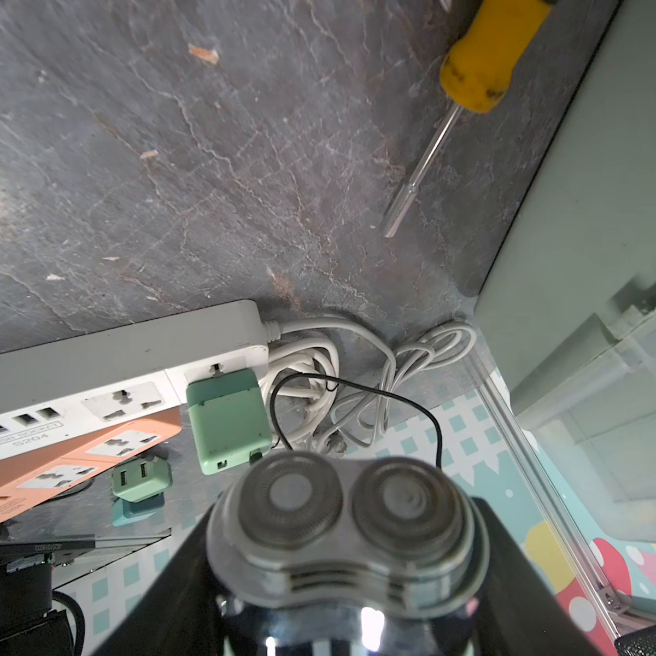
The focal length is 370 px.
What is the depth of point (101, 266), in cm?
16.4
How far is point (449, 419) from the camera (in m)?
0.84
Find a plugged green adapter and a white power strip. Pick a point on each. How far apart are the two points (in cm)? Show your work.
Plugged green adapter: pixel (225, 402), depth: about 21.3 cm
White power strip: pixel (6, 404), depth: about 17.1 cm
Difference across the image: about 9.0 cm
Depth difference = 21.3 - 17.1 = 4.2 cm
Straight-line distance = sqrt(difference across the image^2 + depth difference^2) = sqrt(9.0^2 + 4.2^2) = 9.9 cm
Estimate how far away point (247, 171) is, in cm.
15.5
